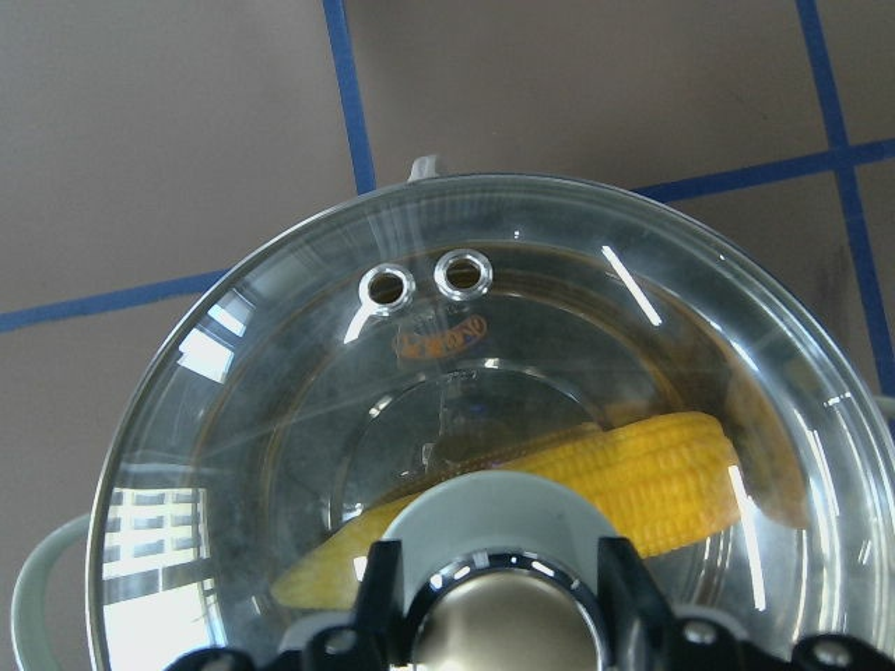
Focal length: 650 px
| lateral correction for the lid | left |
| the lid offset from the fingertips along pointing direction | 4.3 inches |
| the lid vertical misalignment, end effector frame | 2.1 inches up |
